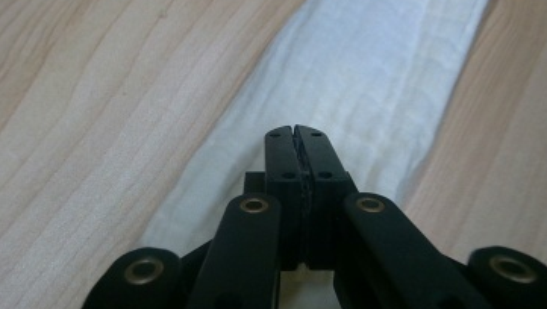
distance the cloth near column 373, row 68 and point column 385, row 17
About 3.0 centimeters.

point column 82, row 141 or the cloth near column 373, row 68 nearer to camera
Point column 82, row 141.

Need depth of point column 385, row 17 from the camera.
About 15.6 centimeters.

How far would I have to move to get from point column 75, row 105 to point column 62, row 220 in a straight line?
About 4.4 centimeters.

